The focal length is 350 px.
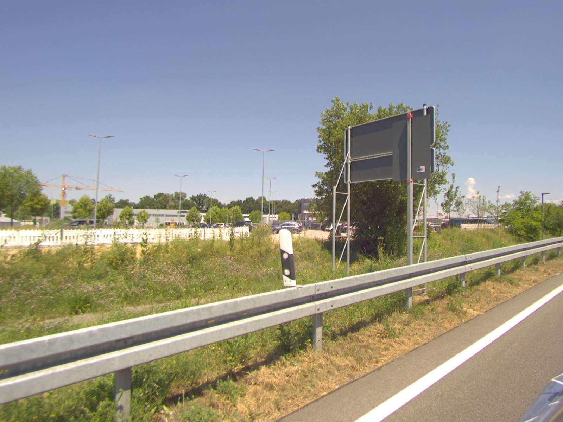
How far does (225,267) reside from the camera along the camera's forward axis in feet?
42.1

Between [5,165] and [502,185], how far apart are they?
74.3m

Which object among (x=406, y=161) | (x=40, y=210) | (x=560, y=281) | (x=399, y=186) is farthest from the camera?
(x=40, y=210)

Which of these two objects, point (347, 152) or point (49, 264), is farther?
point (49, 264)

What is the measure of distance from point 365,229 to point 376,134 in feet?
34.8

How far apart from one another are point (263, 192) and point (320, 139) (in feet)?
79.3

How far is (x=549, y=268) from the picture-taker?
9219mm

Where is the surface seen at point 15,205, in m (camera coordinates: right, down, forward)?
(-47.33, -0.90, 62.30)

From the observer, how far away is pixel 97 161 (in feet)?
118

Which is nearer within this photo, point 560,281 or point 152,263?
point 560,281

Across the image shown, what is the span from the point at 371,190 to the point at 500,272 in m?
8.40

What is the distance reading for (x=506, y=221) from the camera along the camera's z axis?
109ft

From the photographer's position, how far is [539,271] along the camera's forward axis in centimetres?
875

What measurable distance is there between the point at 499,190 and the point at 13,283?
34.3 metres

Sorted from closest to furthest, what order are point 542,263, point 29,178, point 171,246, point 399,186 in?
point 542,263 → point 171,246 → point 399,186 → point 29,178

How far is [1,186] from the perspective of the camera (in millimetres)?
58281

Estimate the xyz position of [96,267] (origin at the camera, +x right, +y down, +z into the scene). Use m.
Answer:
(-5.55, 1.63, 10.52)

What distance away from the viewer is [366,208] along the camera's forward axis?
19318 millimetres

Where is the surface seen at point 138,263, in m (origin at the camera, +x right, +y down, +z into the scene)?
(-4.74, 1.69, 11.63)

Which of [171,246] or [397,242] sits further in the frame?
[397,242]

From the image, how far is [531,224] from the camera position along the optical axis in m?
31.4

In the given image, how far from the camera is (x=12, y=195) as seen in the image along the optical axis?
60401mm

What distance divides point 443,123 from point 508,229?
21.0 metres
